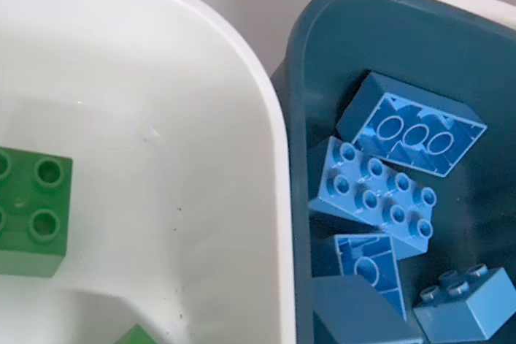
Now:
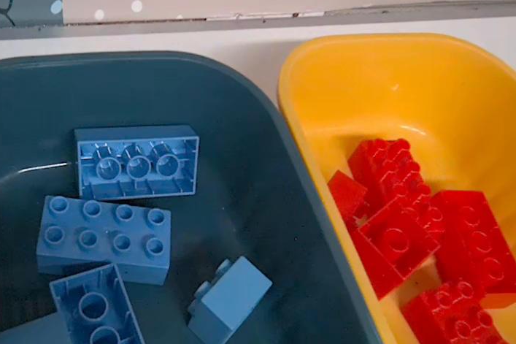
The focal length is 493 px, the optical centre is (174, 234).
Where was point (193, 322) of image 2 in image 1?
[424, 309]
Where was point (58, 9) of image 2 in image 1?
out of view
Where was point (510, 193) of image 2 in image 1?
out of view
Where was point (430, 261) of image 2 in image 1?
out of view
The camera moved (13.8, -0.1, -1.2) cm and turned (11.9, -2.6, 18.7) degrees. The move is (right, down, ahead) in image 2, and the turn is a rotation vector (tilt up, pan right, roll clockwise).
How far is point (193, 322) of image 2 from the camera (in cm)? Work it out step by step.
Match in image 1: (424, 309)
Lens distortion: small, but non-square pixels can throw off triangulation
Depth ≈ 23.8 cm
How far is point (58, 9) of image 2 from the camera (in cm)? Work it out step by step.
Match in image 1: out of view, so can't triangulate
Depth ≈ 35.9 cm
